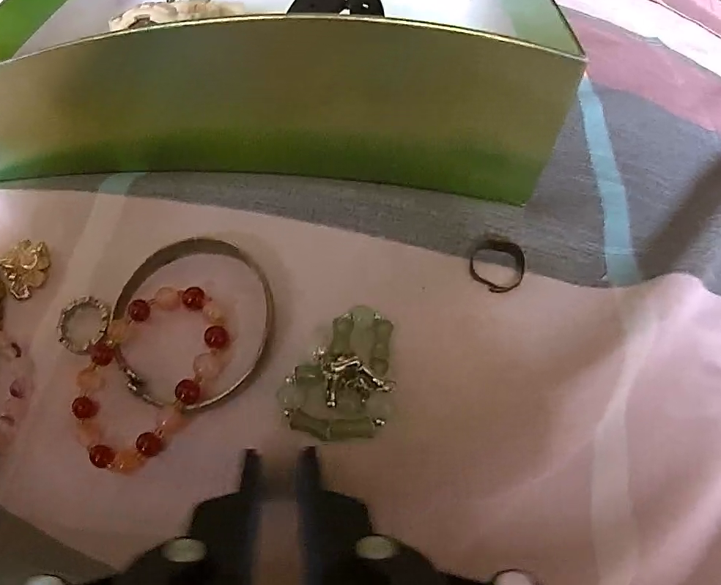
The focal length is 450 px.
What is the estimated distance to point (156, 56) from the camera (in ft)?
0.400

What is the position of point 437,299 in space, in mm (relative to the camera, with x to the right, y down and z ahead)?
(26, 2, 151)

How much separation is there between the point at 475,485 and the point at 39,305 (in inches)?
6.64

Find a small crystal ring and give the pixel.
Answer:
(81, 326)

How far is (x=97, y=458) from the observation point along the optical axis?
0.380 feet

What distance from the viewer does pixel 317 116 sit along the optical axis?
0.145 meters

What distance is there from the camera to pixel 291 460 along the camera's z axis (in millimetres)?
123

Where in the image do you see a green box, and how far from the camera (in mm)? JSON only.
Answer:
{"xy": [272, 105], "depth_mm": 142}

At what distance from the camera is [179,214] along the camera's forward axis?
16.2 centimetres

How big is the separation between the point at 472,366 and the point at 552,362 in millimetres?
30

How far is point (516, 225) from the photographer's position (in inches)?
6.62

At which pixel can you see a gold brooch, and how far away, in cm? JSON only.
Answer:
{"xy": [26, 266], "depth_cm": 14.1}

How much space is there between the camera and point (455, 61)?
0.120 m

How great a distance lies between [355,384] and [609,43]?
321 millimetres

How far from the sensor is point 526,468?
4.90 inches

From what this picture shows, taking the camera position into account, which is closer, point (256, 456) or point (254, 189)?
point (256, 456)

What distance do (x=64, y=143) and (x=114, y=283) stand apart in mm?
72

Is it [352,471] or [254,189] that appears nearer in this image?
[352,471]

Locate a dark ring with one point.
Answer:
[494,258]

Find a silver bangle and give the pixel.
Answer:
(256, 304)

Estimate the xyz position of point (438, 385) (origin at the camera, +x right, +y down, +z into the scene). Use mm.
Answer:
(25, 28, 136)

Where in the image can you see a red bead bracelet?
(146, 375)

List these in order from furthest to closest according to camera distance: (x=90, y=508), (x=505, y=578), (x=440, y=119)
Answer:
(x=440, y=119), (x=90, y=508), (x=505, y=578)
